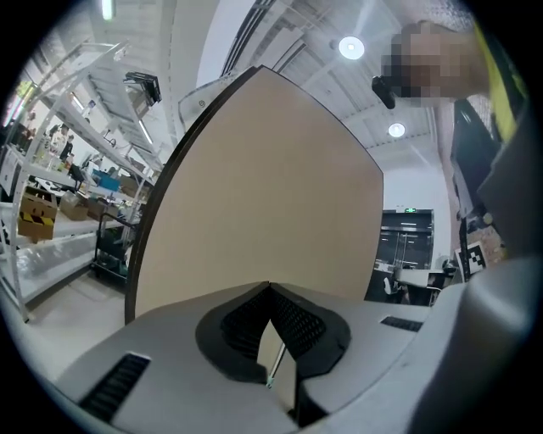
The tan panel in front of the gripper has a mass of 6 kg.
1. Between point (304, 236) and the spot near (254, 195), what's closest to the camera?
the spot near (254, 195)
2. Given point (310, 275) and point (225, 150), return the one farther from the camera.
point (310, 275)
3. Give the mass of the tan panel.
6 kg
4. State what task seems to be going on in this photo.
The gripper seems to be handling a large, flat tan panel.
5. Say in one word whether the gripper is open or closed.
Closed
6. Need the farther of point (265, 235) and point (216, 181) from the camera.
point (265, 235)
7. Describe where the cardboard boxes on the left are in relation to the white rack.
The cardboard boxes are on the shelves of the white rack.
